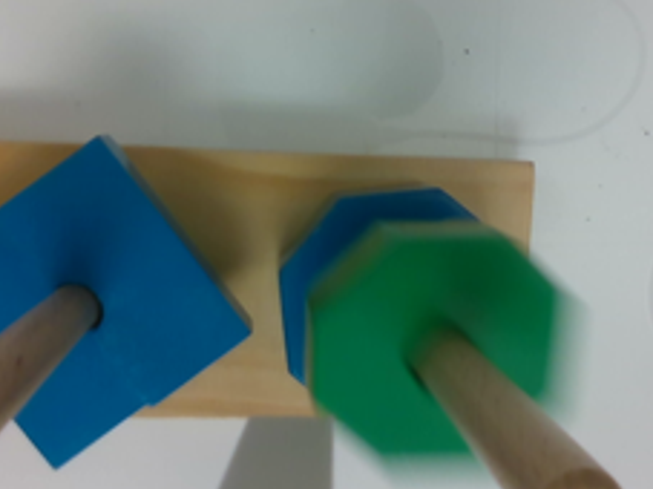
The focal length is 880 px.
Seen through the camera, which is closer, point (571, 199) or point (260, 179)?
point (260, 179)

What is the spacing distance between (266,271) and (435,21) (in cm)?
10.2

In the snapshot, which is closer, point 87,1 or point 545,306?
point 545,306

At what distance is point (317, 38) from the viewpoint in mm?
294

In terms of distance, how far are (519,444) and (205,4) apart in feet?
0.66

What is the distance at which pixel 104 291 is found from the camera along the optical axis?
0.24 metres

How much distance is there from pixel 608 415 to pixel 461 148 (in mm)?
109

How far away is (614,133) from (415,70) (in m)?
0.07

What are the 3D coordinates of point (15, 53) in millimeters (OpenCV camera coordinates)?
(-101, -62, 289)

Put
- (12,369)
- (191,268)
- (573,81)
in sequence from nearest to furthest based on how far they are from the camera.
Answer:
(12,369), (191,268), (573,81)

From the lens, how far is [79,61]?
0.29m

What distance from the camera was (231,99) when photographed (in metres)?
0.29

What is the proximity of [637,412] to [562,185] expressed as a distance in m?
0.09

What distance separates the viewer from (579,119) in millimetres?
302

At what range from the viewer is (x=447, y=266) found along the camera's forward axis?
0.21 m

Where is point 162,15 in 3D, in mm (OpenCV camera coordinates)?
(-54, -75, 290)

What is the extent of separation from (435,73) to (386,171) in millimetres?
41

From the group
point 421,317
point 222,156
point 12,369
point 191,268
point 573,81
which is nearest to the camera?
point 12,369

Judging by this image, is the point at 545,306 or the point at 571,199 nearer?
the point at 545,306

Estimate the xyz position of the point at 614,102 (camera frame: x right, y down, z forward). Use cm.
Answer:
(9.9, -4.9, 30.2)

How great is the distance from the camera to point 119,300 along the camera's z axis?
246 millimetres

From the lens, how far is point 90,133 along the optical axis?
0.963 ft

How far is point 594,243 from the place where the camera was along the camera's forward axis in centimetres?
30.8
